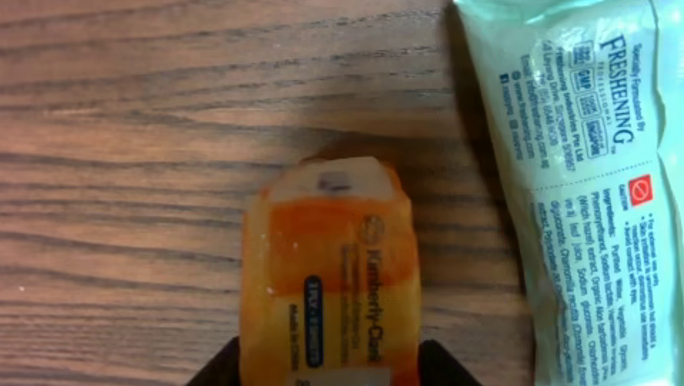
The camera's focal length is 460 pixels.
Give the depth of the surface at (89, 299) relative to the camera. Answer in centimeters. 13cm
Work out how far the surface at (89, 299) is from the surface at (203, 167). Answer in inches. 2in
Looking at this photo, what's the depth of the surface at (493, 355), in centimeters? 12cm
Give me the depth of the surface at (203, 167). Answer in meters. 0.12m
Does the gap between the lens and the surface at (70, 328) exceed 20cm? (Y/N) N
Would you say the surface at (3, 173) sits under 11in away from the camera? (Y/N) Y
